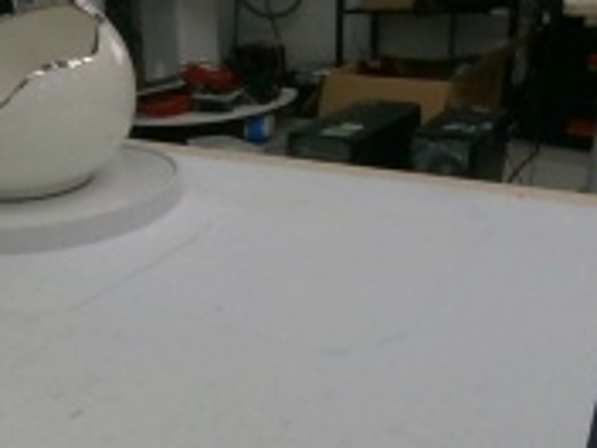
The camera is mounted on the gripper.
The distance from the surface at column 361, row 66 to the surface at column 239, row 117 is 0.5 meters.
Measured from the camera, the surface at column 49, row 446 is 0.2 meters away.
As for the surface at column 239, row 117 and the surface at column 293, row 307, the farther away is the surface at column 239, row 117.
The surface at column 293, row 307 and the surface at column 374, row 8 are 2.9 meters apart.
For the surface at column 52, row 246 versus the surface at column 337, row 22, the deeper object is the surface at column 337, row 22.
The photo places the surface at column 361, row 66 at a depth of 2.9 meters.
